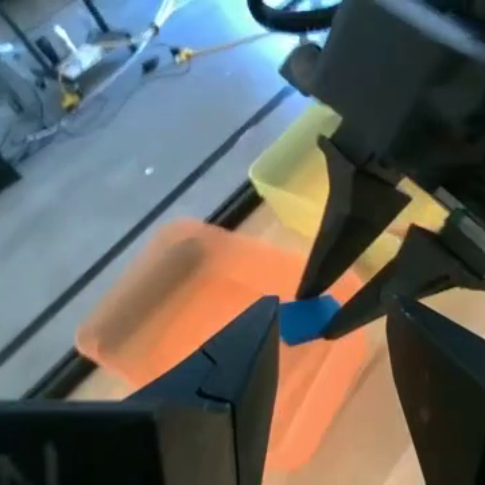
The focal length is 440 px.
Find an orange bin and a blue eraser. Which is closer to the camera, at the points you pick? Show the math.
Orange bin: at (205, 270), depth ≈ 41.0 cm
Blue eraser: at (307, 314), depth ≈ 21.5 cm
Depths: 21.5 < 41.0
Closer: blue eraser
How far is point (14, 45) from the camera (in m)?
3.090
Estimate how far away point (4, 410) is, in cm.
3.7
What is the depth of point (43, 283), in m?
1.850
